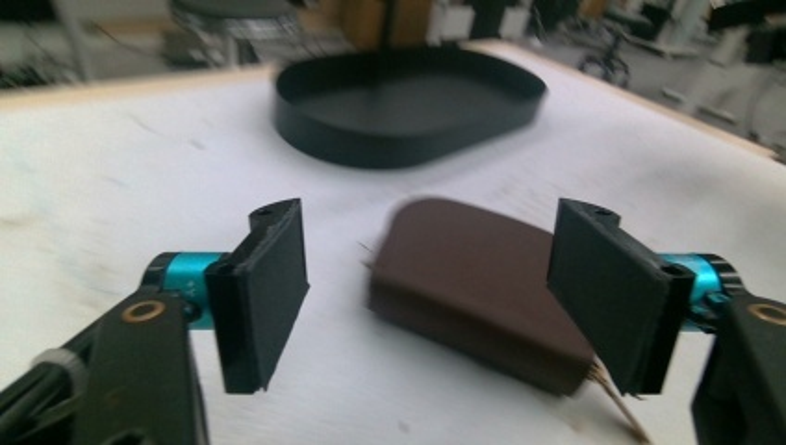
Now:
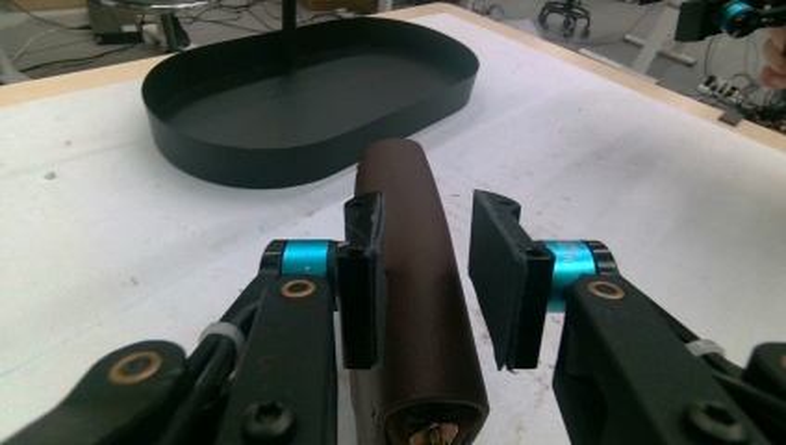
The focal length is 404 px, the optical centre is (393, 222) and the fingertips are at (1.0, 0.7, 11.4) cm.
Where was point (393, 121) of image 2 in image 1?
[473, 129]
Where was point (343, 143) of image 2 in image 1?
[435, 140]
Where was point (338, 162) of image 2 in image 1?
[428, 154]
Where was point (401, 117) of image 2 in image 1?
[479, 127]
